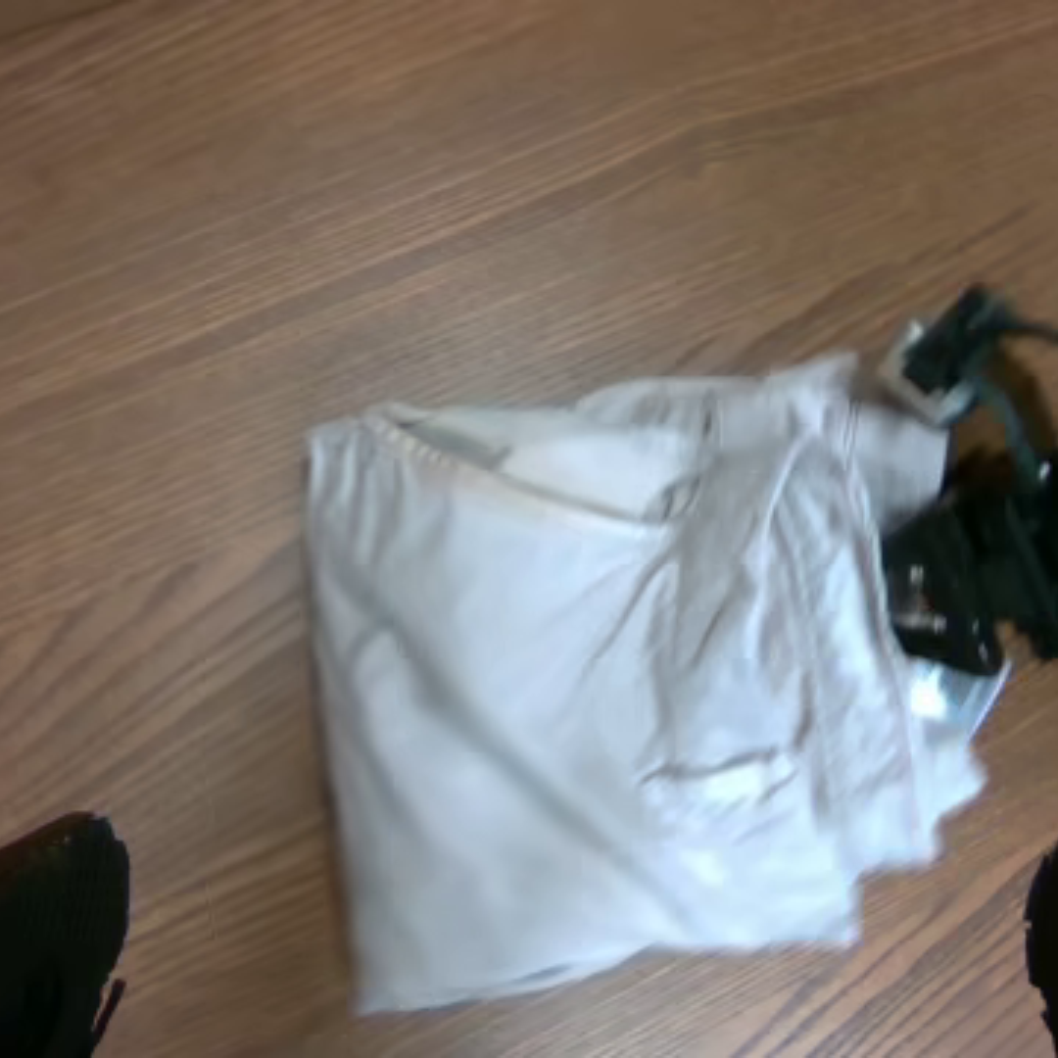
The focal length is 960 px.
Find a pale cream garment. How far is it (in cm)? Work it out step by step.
Location: (636, 759)
Endpoints: (326, 715), (898, 651)
Size in pixels = sqrt((898 - 326)**2 + (715 - 651)**2) = 576 px
Actual size ~ 22.4 cm
Distance from the camera = focal length * actual size / size in pixels = 960 * 22.4 / 576 = 37.3 cm
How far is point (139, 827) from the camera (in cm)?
39.1
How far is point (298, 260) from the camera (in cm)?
43.6
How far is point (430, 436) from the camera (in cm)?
40.3
